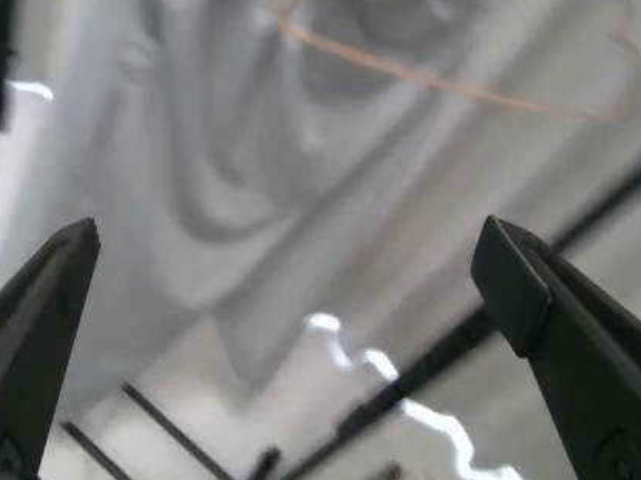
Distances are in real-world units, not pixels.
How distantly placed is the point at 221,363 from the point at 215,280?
0.60m

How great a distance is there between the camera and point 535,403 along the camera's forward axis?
1.23m

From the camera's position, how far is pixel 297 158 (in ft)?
1.85

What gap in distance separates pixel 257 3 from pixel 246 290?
438 millimetres

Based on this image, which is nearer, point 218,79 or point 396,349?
point 218,79

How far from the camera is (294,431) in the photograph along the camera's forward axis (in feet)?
3.77

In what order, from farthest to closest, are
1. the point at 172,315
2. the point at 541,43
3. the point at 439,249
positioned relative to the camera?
the point at 439,249 > the point at 541,43 > the point at 172,315

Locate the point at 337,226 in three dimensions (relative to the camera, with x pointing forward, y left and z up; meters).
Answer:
(0.670, -0.018, 0.019)

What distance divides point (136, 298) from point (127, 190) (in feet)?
0.56

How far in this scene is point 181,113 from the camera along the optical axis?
0.46 meters

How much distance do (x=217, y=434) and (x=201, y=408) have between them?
0.07 metres

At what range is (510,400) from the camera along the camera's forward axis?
1.27m

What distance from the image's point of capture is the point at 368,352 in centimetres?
136.5

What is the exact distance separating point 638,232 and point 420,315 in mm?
478

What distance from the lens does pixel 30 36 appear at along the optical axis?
54.81 inches

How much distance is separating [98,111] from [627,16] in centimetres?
84.9

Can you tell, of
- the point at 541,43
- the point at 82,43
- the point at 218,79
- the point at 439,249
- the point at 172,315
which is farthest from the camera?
the point at 439,249

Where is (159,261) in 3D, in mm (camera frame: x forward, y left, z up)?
(579, 195, -25)

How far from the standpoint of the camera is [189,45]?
41.0 centimetres

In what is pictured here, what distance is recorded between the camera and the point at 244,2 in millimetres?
411

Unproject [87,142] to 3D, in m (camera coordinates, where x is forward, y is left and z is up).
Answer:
(0.437, 0.217, 0.091)

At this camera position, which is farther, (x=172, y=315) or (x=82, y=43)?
(x=172, y=315)
